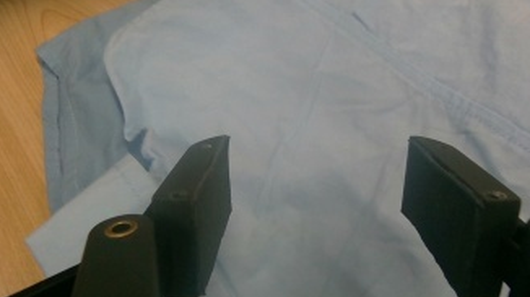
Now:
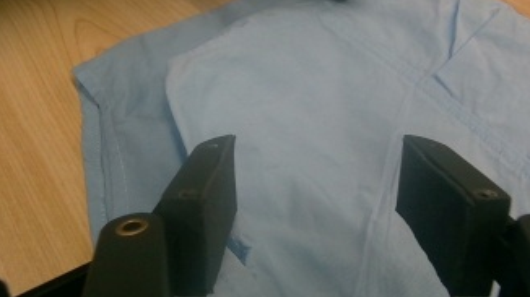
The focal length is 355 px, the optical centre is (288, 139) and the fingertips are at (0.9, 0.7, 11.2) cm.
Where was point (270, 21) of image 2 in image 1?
out of view
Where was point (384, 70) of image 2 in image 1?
[309, 15]
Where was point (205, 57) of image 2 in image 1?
[138, 24]
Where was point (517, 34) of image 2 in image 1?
out of view
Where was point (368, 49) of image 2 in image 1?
out of view
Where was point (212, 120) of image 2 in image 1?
[146, 77]
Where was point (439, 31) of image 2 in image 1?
out of view
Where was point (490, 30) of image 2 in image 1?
out of view
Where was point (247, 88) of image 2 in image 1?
[181, 48]
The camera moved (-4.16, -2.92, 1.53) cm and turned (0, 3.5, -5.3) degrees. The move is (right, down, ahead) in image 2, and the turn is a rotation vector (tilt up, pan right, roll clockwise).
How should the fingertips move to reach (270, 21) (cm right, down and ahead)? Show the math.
Same point in image 1: out of view, so can't triangulate
Depth ≈ 18.1 cm
Right of the camera = (x - centre x) * depth / focal length = (270 - 288) * 18.1 / 355 = -0.9 cm
Down from the camera = (y - centre y) * depth / focal length = (21 - 139) * 18.1 / 355 = -6.0 cm
Offset = (right, down, depth) - fingertips = (-0.9, -6.0, 18.1) - (0.9, 0.7, 11.2) = (-1.8, -6.7, 6.9) cm
Between the fingers? no
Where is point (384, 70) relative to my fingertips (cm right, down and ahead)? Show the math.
Same point in image 1: (309, 15)
Lens distortion: small
With the camera's turn undone = (309, 15) rotated by (0, -3.5, 5.3) degrees = (299, 17)
Shift in x = 299 - 384 = -85 px
Pixels from centre = 299 - 288 = 11 px
Depth = (focal length * move right - pixels from centre * move ahead) / shift = (355 * (-4.16) - 11 * 1.53) / (-85) = (-1476.8 - 16.83) / (-85) = -1493.63 / (-85) = 17.6 cm
Right of the camera = (x - centre x) * depth / focal length = (384 - 288) * 17.6 / 355 = 4.8 cm
Down from the camera = (y - centre y) * depth / focal length = (70 - 139) * 17.6 / 355 = -3.4 cm
Offset = (right, down, depth) - fingertips = (4.8, -3.4, 17.6) - (0.9, 0.7, 11.2) = (3.9, -4.1, 6.4) cm
Between the fingers? no
